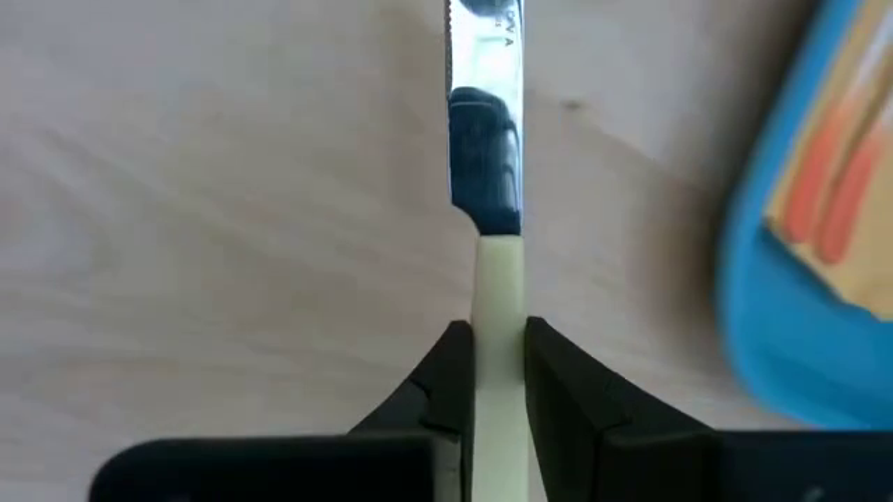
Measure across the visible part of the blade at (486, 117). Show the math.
Physical size ≈ 1.5 cm
Edge pixels: (449, 117), (522, 117)
Apparent size = 522 - 449 = 73 px
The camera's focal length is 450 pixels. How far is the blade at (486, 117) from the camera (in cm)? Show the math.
Depth = focal length * physical size / apparent size = 450 * 1.5 / 73 = 9.2 cm
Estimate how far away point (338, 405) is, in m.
0.141
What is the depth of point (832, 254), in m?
0.202
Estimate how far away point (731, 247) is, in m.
0.165
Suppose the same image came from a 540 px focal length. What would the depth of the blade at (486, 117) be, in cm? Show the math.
Depth = focal length * physical size / apparent size = 540 * 1.5 / 73 = 11.1 cm
